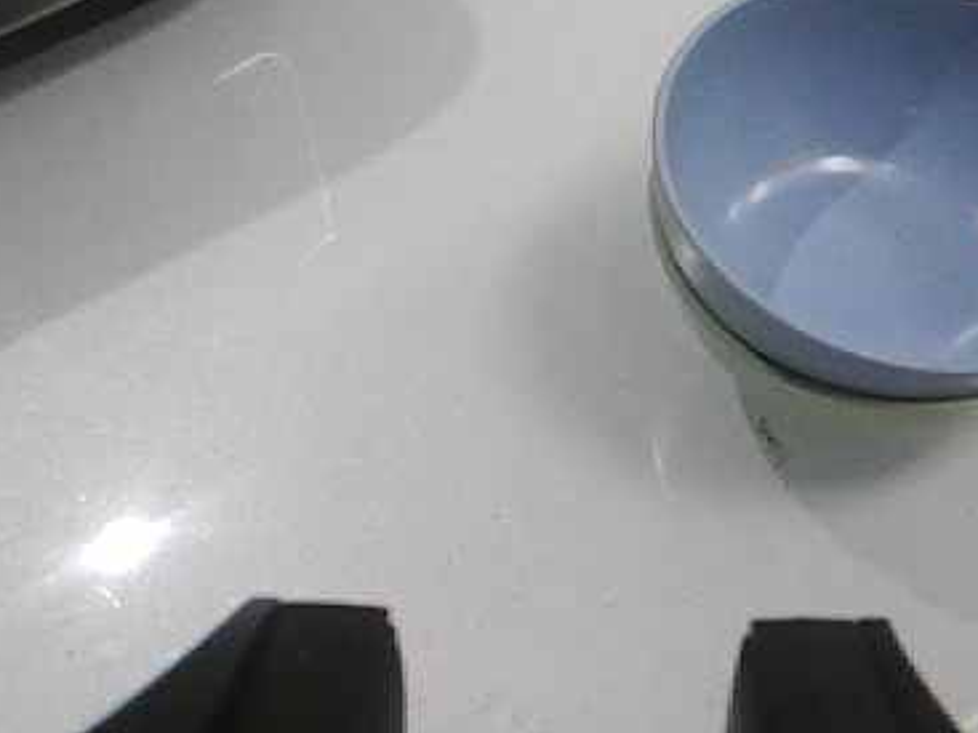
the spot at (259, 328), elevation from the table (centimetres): 0.0
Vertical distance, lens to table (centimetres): 33.6
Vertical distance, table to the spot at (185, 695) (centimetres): 24.4
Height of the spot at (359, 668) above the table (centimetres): 23.5
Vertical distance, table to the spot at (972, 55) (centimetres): 5.0
